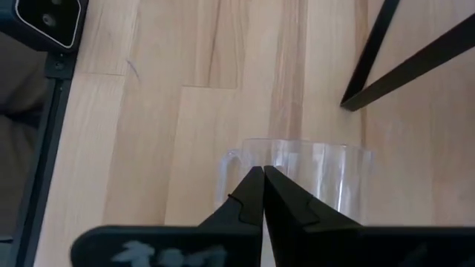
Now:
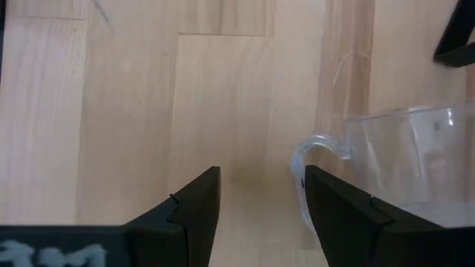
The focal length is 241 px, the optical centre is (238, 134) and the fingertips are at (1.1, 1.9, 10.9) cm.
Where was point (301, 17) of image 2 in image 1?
[259, 79]
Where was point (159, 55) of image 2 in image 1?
[169, 98]
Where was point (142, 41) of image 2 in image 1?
[159, 89]
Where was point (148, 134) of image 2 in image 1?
[158, 149]
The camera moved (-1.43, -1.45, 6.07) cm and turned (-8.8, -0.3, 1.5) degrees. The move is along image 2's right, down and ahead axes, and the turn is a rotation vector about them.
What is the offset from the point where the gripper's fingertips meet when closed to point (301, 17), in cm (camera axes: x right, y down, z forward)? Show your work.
Same point in image 1: (259, 79)
Lens distortion: small
With the camera's turn undone = (259, 79) rotated by (8.8, 0.3, -1.5) degrees = (259, 38)
Shift in x = 259 − 301 = -42 px
Pixels from centre = 259 − 238 = 21 px
Depth = (focal length × move right − pixels from centre × move ahead) ÷ shift = (241 × (-1.43) − 21 × 6.07) ÷ (-42) = (-344.63 − 127.47) ÷ (-42) = -472.1 ÷ (-42) = 11.2 cm
Right of the camera = (x − centre x) × depth ÷ focal length = (301 − 238) × 11.2 ÷ 241 = 2.9 cm
Down from the camera = (y − centre y) × depth ÷ focal length = (17 − 134) × 11.2 ÷ 241 = -5.4 cm
From the fingertips = (right, down, depth) − fingertips = (2.9, -5.4, 11.2) − (1.1, 1.9, 10.9) = (1.8, -7.3, 0.3) cm
If I closed now, would that point be between the fingertips? no
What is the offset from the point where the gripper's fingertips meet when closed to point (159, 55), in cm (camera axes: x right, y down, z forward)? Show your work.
Same point in image 1: (169, 98)
Lens distortion: small
With the camera's turn undone = (169, 98) rotated by (8.8, 0.3, -1.5) degrees = (167, 61)
Shift in x = 167 − 159 = 8 px, too small to triangulate
Depth ≈ 11.6 cm
Right of the camera = (x − centre x) × depth ÷ focal length = (159 − 238) × 11.6 ÷ 241 = -3.8 cm
Down from the camera = (y − centre y) × depth ÷ focal length = (55 − 134) × 11.6 ÷ 241 = -3.8 cm
From the fingertips = (right, down, depth) − fingertips = (-3.8, -3.8, 11.6) − (1.1, 1.9, 10.9) = (-4.9, -5.7, 0.7) cm
If I closed now, would that point be between the fingertips? no
